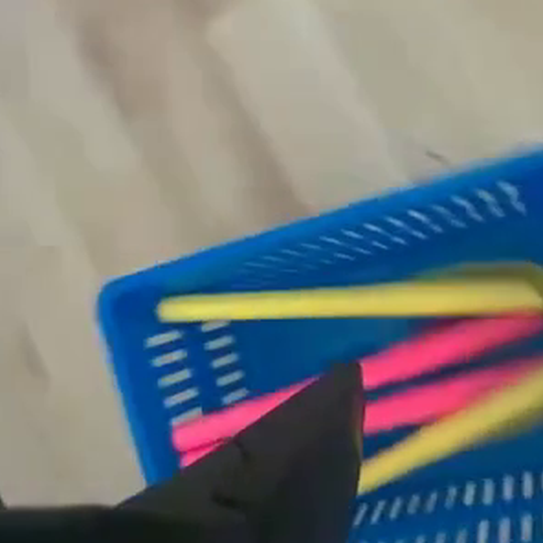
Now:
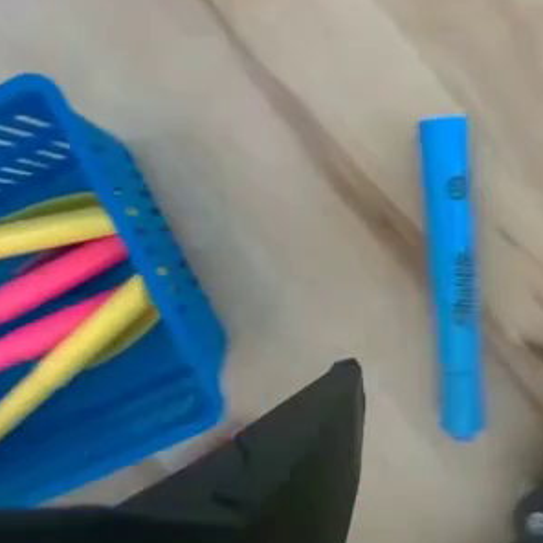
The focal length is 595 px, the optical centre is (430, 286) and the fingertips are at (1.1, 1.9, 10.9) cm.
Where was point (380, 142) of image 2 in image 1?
out of view
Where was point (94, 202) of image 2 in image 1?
[526, 274]
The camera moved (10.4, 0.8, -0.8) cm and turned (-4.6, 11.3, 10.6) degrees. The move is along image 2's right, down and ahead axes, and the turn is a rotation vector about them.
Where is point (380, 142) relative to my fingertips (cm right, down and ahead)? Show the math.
Match in image 1: out of view, so can't triangulate
Estimated depth ≈ 21.9 cm
Right of the camera = (x - centre x) · depth / focal length = (380 - 430) · 21.9 / 595 = -1.8 cm
Down from the camera = (y - centre y) · depth / focal length = (142 - 286) · 21.9 / 595 = -5.3 cm
From the fingertips = (right, down, depth) - fingertips = (-1.8, -5.3, 21.9) - (1.1, 1.9, 10.9) = (-2.9, -7.2, 11.0) cm
Is that point where the fingertips would close? no
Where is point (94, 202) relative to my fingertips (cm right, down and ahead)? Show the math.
Match in image 1: (526, 274)
Lens distortion: small
Without the rotation = (526, 274) rotated by (4.6, -11.3, -10.6) degrees = (400, 220)
Disparity in x = 400 - 94 = 306 px
Pixels from centre = 400 - 430 = -30 px
Depth = (focal length · move right - pixels from centre · move ahead) / disparity = (595 · 10.4 - (-30) · (-0.8)) / 306 = (6188 - 24) / 306 = 6164 / 306 = 20.1 cm
Right of the camera = (x - centre x) · depth / focal length = (94 - 430) · 20.1 / 595 = -11.4 cm
Down from the camera = (y - centre y) · depth / focal length = (202 - 286) · 20.1 / 595 = -2.8 cm
From the fingertips = (right, down, depth) - fingertips = (-11.4, -2.8, 20.1) - (1.1, 1.9, 10.9) = (-12.5, -4.7, 9.2) cm
Is that point where the fingertips would close? no
